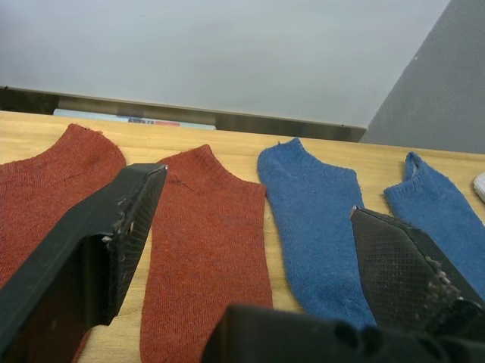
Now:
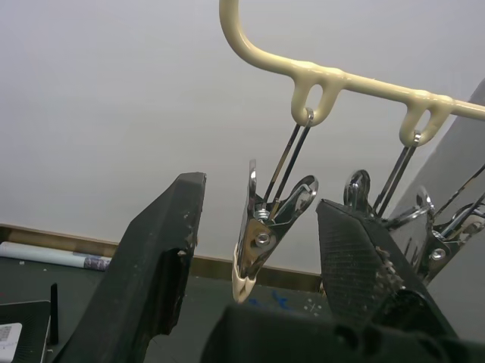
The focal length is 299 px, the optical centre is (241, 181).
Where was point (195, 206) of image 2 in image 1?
on the gripper
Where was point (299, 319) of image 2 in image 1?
on the gripper
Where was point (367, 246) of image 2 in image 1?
on the gripper
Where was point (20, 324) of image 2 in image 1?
hidden
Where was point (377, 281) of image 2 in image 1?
on the gripper
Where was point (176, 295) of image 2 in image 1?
on the gripper
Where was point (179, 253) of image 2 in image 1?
on the gripper
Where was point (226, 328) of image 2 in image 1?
on the gripper
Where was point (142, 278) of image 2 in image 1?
on the gripper
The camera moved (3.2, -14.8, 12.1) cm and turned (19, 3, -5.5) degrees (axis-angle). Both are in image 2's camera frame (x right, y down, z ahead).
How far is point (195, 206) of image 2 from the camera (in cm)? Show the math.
Same point in image 1: it moves with the camera, so can't triangulate
Depth ≈ 7.6 cm
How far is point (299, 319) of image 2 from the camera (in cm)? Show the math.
Same point in image 1: it moves with the camera, so can't triangulate
Depth ≈ 4.5 cm
